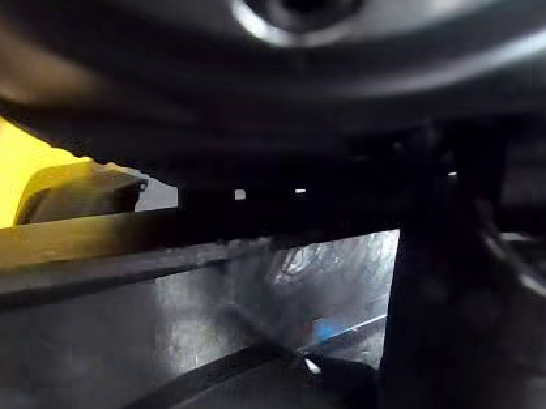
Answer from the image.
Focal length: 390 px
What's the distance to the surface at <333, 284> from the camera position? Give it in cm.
8.3 cm
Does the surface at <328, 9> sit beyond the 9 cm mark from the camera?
No
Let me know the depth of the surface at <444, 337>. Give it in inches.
2.3 in
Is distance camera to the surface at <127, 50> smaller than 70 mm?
Yes
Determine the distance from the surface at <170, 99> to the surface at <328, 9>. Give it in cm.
2.2 cm
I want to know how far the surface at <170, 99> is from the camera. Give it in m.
0.054 m
